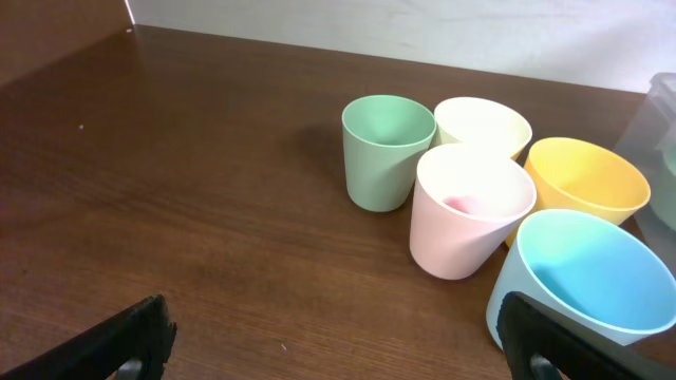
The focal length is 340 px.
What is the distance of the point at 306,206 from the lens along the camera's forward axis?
1.046 ft

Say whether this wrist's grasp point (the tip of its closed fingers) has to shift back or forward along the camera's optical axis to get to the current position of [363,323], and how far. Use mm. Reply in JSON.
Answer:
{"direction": "forward", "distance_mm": 144}

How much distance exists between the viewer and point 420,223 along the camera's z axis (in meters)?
0.24

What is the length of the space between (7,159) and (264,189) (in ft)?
0.88

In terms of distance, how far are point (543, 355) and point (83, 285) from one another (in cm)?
29.4

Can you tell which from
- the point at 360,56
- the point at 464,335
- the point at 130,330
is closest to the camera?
the point at 130,330

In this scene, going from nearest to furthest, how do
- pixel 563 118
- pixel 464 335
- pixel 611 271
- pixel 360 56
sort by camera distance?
1. pixel 611 271
2. pixel 464 335
3. pixel 563 118
4. pixel 360 56

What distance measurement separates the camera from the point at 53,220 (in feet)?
0.96

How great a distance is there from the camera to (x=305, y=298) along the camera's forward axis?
0.25m

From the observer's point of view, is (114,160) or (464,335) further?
(114,160)

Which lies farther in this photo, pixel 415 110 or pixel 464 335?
pixel 415 110

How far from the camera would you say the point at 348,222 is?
307 mm

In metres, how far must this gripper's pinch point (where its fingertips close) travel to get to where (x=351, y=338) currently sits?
0.15

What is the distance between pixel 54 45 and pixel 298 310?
1.861 feet

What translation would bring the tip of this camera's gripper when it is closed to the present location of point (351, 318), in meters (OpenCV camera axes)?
(0.009, 0.056, 0.147)

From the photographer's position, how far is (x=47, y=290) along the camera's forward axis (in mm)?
246

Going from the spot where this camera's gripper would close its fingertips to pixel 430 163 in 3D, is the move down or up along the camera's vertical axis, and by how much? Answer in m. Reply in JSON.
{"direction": "up", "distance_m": 0.054}

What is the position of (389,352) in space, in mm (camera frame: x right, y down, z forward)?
(33, 107, 227)

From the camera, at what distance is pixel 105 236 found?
11.14 inches

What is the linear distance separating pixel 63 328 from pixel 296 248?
0.17 metres

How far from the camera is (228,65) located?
1.725 ft

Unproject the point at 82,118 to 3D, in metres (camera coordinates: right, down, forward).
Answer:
(-0.307, -0.087, 0.406)

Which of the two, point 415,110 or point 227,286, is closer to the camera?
point 227,286

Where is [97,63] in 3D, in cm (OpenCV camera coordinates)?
(-36.7, -19.3, 51.5)

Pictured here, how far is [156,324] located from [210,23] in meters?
0.65

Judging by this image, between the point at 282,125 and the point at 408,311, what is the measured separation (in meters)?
0.27

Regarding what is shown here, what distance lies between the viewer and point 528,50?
1.705 feet
